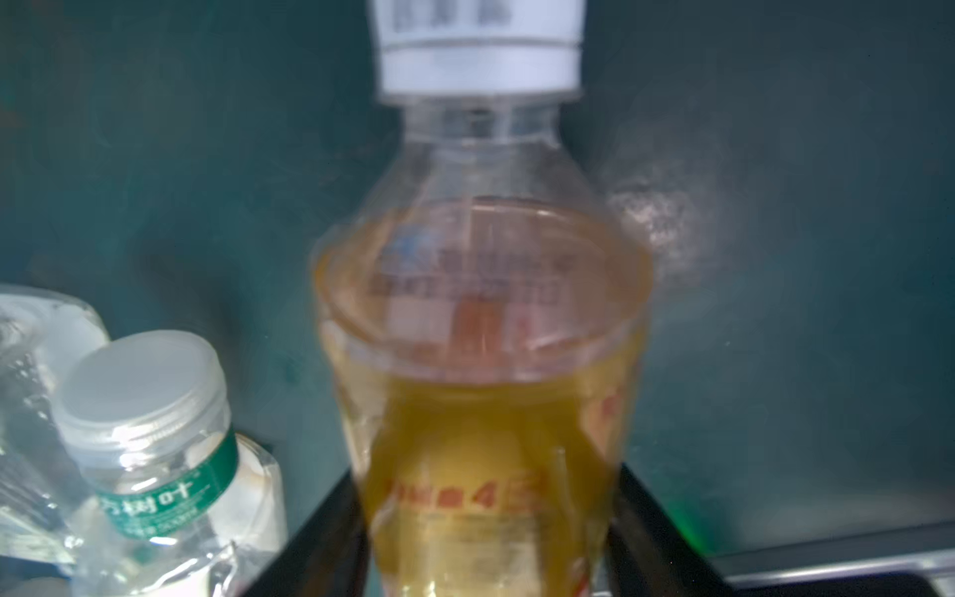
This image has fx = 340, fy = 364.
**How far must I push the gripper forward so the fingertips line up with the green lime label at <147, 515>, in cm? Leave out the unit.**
0.8

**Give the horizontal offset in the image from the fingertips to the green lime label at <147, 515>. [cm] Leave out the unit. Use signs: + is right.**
-11.4

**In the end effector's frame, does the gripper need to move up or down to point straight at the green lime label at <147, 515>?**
down

